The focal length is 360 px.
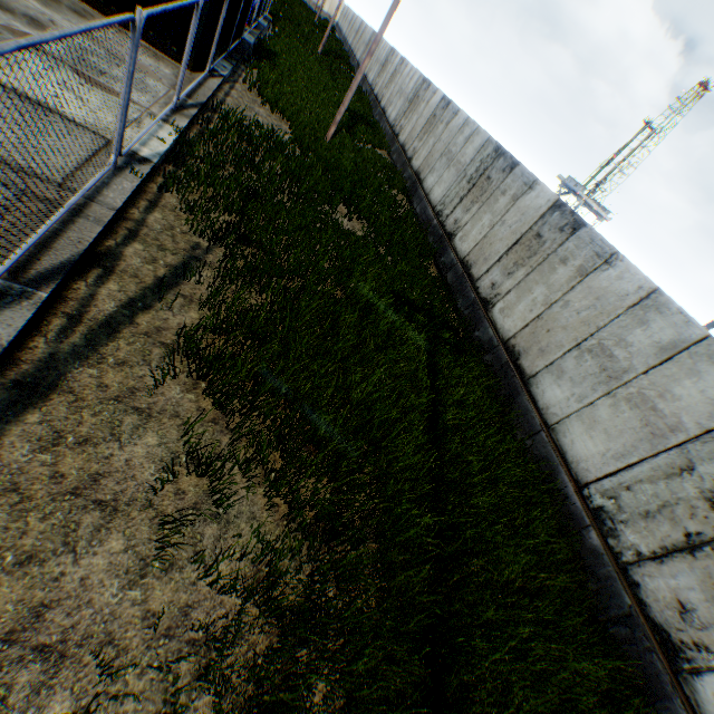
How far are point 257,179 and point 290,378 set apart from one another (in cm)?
557

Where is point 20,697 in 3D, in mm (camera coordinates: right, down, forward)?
(-2168, 2197, 2301)

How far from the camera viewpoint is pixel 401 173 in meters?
17.5

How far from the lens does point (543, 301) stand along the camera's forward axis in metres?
8.19

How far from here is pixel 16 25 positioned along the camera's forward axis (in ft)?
22.5

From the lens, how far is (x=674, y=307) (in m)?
5.98

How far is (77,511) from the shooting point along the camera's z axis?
3033 millimetres

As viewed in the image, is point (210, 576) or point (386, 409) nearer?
point (210, 576)

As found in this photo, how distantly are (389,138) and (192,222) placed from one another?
1825 centimetres

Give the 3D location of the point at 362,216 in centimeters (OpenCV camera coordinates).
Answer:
(16, -448, 1141)

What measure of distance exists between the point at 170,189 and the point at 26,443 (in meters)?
5.03

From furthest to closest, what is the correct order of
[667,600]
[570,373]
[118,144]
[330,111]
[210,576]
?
[330,111] > [570,373] > [118,144] > [667,600] > [210,576]

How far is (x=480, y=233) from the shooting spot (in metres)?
10.9

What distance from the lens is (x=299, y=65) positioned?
1975 cm

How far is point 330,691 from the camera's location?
323 centimetres

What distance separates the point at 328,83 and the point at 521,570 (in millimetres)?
26080

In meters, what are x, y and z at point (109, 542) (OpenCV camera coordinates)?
(-2.09, 1.57, 3.02)

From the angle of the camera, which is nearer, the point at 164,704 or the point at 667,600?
the point at 164,704

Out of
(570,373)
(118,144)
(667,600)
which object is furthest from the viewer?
(570,373)

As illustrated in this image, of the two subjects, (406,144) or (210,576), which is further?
(406,144)

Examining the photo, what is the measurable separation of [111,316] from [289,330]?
2.31m

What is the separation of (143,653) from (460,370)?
647 centimetres

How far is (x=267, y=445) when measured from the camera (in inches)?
163
